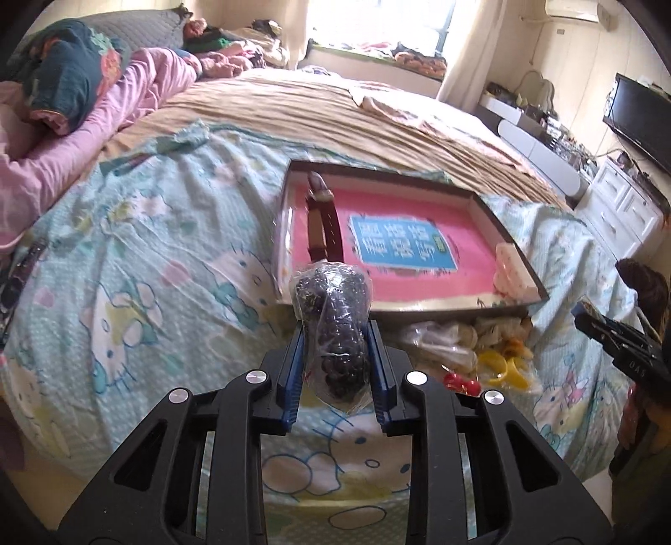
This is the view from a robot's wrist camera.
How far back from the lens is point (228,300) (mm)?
198
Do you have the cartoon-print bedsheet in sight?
Yes
